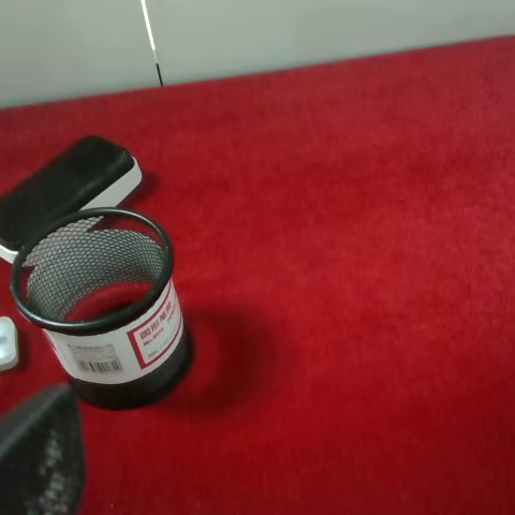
Prompt: How far do the fingertips need to slide left or right to match up with the eraser? Use cm.
Response: left by 19.4

Prompt: In the approach direction, what's the distance between the fingertips and the eraser? Use cm. Digits only.
Response: 38.1

